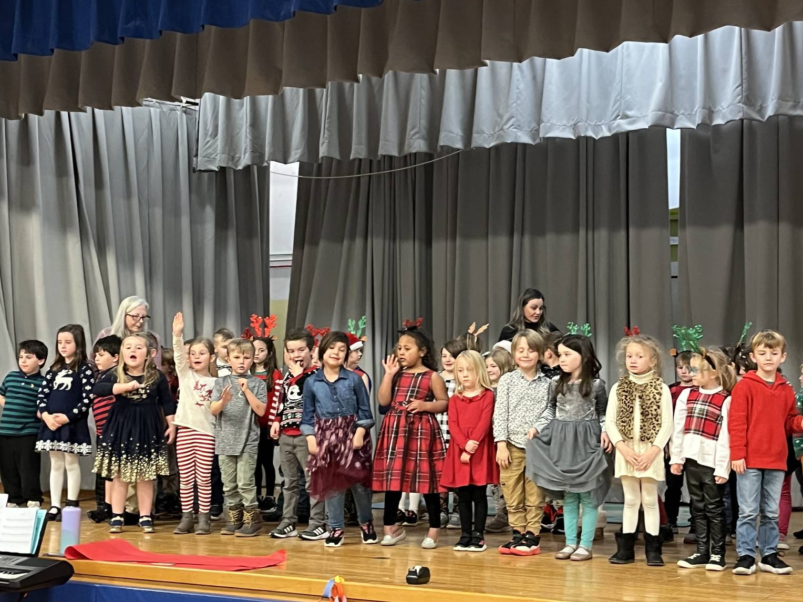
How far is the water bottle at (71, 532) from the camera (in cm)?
475.4
